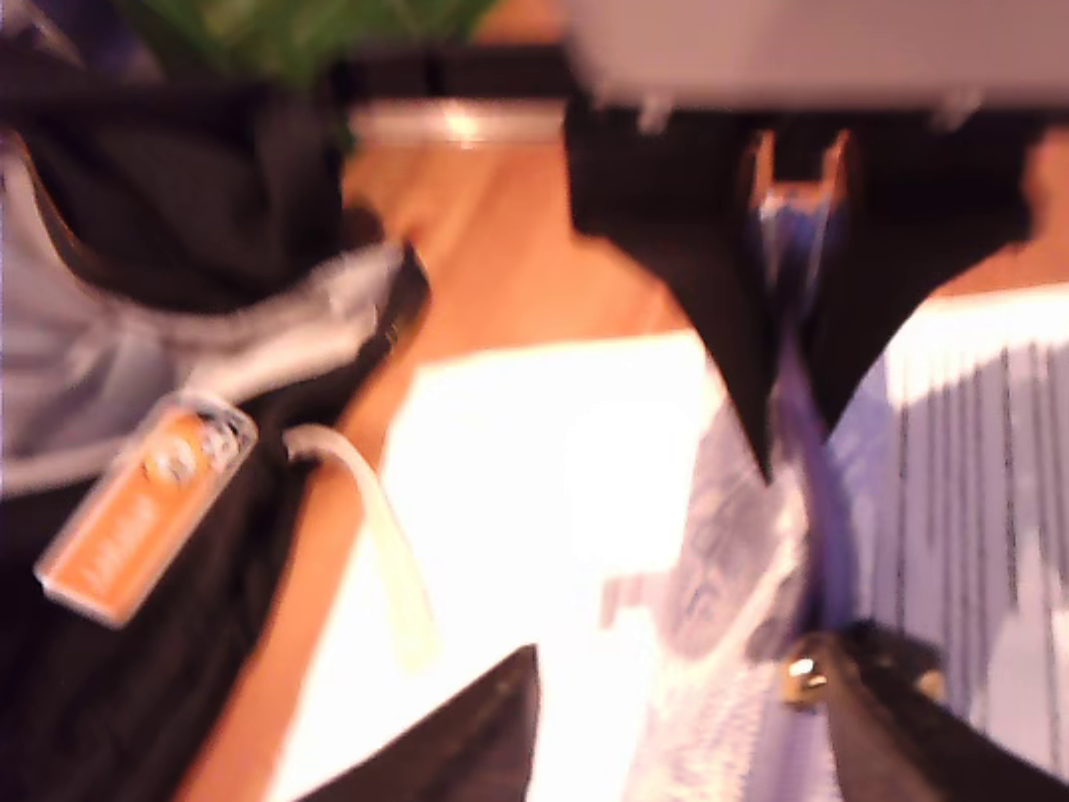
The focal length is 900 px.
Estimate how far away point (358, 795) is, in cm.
8.9
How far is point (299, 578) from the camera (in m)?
0.359
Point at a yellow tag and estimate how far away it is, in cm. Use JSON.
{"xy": [126, 533], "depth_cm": 38.4}
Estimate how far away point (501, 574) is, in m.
0.322
